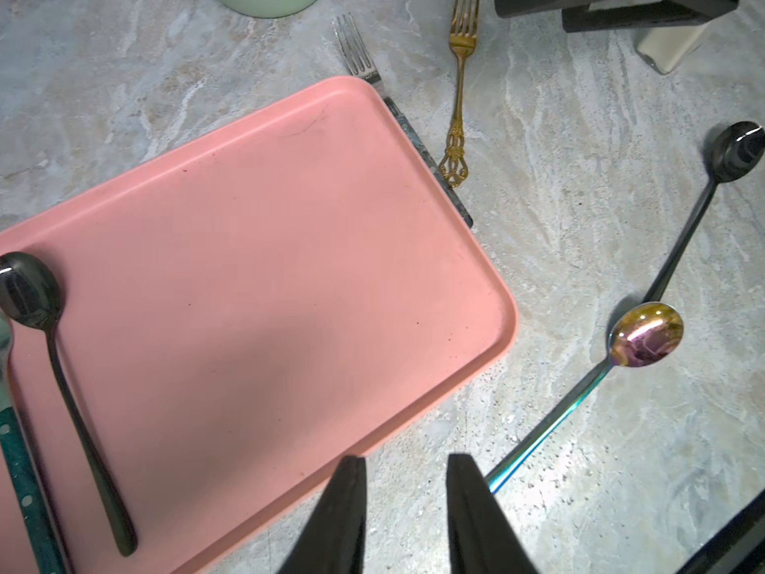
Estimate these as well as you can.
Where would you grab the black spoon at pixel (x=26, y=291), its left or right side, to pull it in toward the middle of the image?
right
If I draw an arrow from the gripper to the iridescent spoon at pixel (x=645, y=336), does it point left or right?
right
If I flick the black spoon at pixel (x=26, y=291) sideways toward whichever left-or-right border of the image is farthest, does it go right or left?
right
